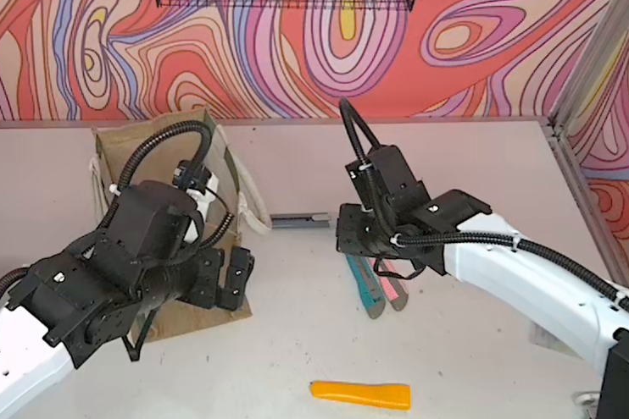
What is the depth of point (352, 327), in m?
0.948
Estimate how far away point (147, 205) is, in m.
0.524
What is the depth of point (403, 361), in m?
0.920
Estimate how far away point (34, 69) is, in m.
1.167
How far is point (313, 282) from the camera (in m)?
1.002
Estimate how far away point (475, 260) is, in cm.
58.2
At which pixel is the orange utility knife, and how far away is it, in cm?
(371, 395), 88.1 cm
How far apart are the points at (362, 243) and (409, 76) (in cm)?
52.4
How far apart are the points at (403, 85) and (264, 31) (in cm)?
30.7
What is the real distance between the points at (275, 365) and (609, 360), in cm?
52.3
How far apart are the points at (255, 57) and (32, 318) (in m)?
0.779
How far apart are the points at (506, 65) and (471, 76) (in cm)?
6.4
